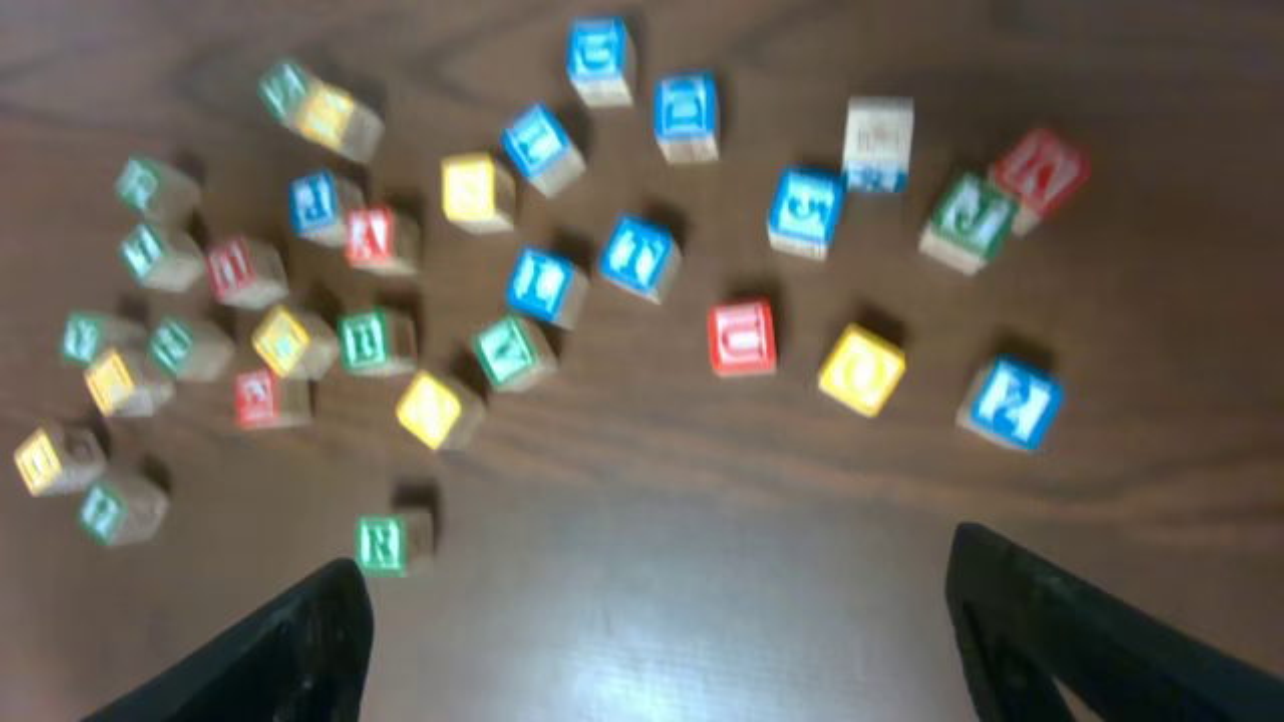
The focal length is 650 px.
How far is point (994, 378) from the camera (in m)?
0.29
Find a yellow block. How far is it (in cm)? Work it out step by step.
Location: (863, 370)
Endpoints: (844, 401), (880, 339)
Apparent size = √((880 − 844)² + (401 − 339)²) = 72 px
Physical size ≈ 3.3 cm
Depth = focal length × physical size ÷ apparent size = 650 × 3.3 ÷ 72 = 29.8 cm
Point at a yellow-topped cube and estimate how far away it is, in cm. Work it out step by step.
Location: (478, 189)
Endpoints: (444, 192), (514, 192)
Apparent size = 514 − 444 = 70 px
Physical size ≈ 3.9 cm
Depth = focal length × physical size ÷ apparent size = 650 × 3.9 ÷ 70 = 36.2 cm
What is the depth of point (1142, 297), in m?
0.30
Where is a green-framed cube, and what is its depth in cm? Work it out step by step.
Location: (510, 347)
Endpoints: (497, 324), (531, 383)
Apparent size = √((531 − 497)² + (383 − 324)²) = 68 px
Physical size ≈ 3.6 cm
Depth = focal length × physical size ÷ apparent size = 650 × 3.6 ÷ 68 = 34.4 cm
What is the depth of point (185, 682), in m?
0.06
